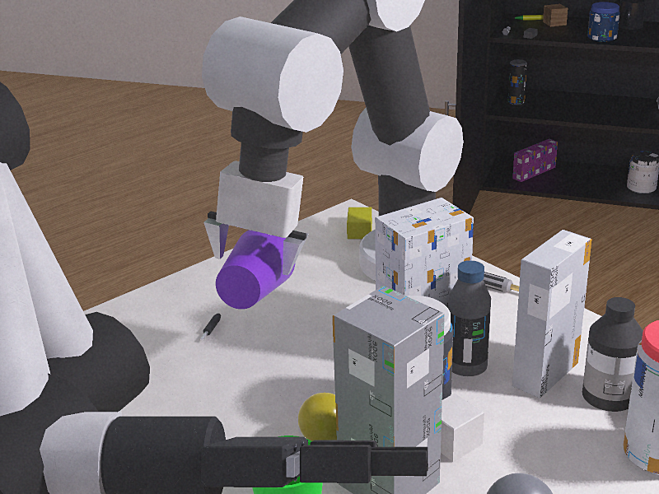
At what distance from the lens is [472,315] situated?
111.4 cm

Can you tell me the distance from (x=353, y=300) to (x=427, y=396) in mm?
396

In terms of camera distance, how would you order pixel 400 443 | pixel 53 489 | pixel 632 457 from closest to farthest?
1. pixel 53 489
2. pixel 400 443
3. pixel 632 457

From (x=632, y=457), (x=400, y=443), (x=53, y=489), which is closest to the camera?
(x=53, y=489)

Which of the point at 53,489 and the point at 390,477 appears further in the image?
the point at 390,477

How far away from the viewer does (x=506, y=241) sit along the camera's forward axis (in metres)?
2.83

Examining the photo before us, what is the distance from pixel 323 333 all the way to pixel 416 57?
1.197 ft

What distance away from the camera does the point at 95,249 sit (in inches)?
112.99

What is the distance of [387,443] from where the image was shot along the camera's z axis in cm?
91.5

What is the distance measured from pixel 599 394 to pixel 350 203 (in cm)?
59.6

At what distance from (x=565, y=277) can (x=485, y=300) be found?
98 millimetres

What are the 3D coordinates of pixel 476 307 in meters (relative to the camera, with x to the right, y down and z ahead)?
(0.167, 0.069, 1.110)

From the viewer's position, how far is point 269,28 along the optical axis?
1004mm

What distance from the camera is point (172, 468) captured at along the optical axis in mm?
664

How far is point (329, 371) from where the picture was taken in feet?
3.85

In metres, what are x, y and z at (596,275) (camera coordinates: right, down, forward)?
(0.724, 0.077, 2.646)

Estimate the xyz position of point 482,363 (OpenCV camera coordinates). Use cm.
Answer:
(18.0, 13.8, 115.3)

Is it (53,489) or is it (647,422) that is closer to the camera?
(53,489)

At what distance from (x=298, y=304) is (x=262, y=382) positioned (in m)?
0.17

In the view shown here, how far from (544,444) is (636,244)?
1.87 metres

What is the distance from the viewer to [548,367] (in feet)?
3.62

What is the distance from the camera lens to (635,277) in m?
2.63

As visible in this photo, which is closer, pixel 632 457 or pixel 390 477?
pixel 390 477
